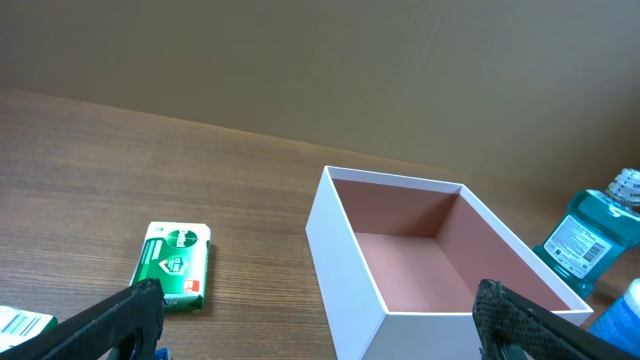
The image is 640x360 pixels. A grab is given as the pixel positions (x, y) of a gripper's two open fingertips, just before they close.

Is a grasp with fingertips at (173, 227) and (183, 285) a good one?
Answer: No

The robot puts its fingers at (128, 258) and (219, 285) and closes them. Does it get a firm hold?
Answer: Yes

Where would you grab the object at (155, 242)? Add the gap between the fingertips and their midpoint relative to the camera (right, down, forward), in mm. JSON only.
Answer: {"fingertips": [[127, 270], [218, 271]], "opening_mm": 77, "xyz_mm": [-132, 82, 292]}

